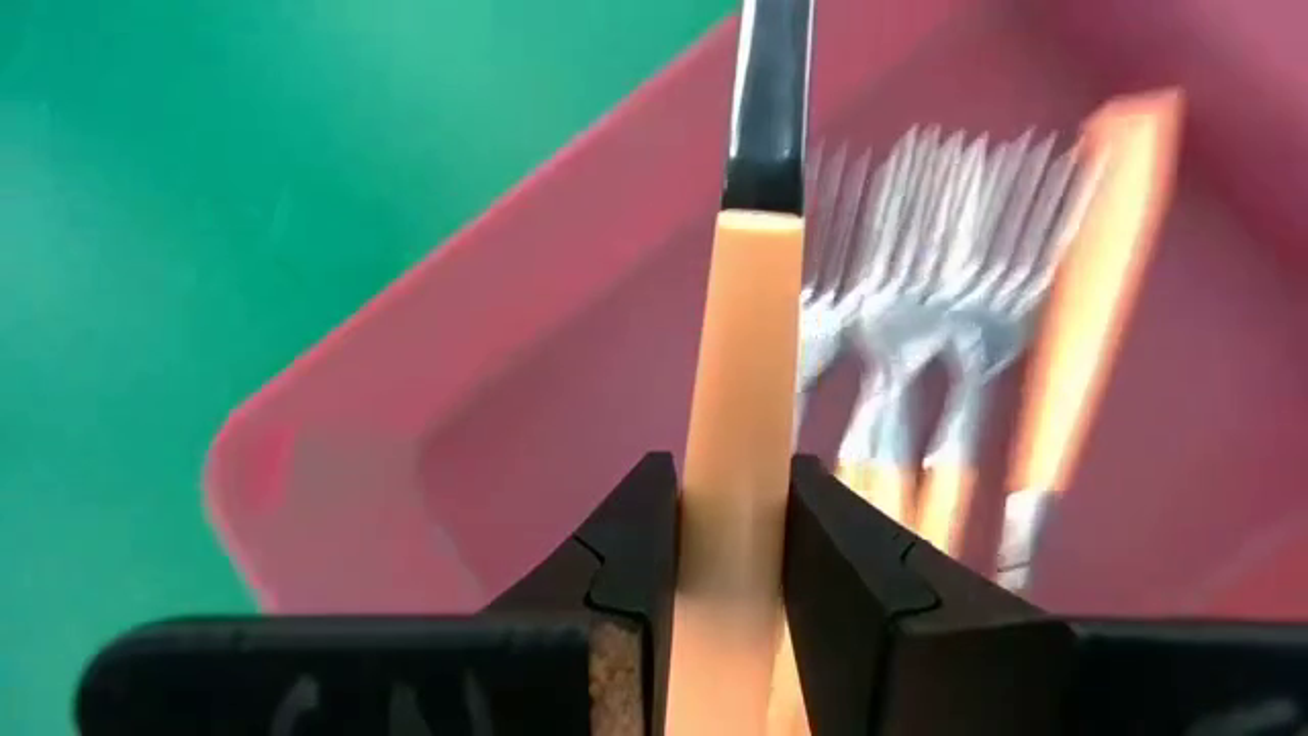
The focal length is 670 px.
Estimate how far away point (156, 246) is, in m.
0.24
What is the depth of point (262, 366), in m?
0.22
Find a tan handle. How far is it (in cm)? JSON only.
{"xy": [742, 401], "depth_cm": 9.6}
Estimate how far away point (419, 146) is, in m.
0.23
